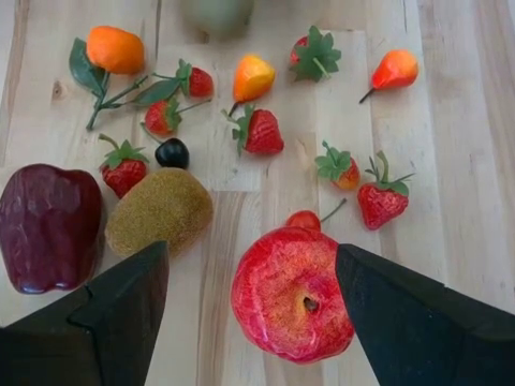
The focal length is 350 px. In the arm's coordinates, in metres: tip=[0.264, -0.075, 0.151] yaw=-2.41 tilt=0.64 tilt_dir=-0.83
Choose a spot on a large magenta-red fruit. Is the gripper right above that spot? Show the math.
Large magenta-red fruit: at (292, 290)
Spot straight below the gripper: (241, 276)
Error right in the picture: about 0.027 m
Error up in the picture: about -0.008 m
Picture right, in the arm's axes = (cos(yaw), sin(yaw)) = (cos(-2.41), sin(-2.41)) = (-0.744, -0.668)
Picture up, in the arm's axes = (-sin(yaw), cos(yaw)) = (0.668, -0.744)
Move = error right * picture right + error up * picture up = 0.027 * (-0.744, -0.668) + (-0.008) * (0.668, -0.744) = (-0.025, -0.012) m
Target = tip + move = (0.264, -0.075) + (-0.025, -0.012) = (0.239, -0.087) m
Distance to move = sqrt((-0.025)^2 + (-0.012)^2) = 0.028 m
Lined up (within 0.02 m)? 0.028 >= 0.02, so no
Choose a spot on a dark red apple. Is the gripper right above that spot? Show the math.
Dark red apple: at (47, 225)
Spot straight below the gripper: (241, 276)
Error right in the picture: about -0.115 m
Error up in the picture: about 0.031 m
Picture right, in the arm's axes = (cos(yaw), sin(yaw)) = (cos(-2.41), sin(-2.41)) = (-0.744, -0.668)
Picture up, in the arm's axes = (-sin(yaw), cos(yaw)) = (0.668, -0.744)
Move = error right * picture right + error up * picture up = -0.115 * (-0.744, -0.668) + 0.031 * (0.668, -0.744) = (0.106, 0.054) m
Target = tip + move = (0.264, -0.075) + (0.106, 0.054) = (0.370, -0.021) m
Distance to move = sqrt(0.106^2 + 0.054^2) = 0.119 m
Lined up (within 0.02 m)? 0.119 >= 0.02, so no
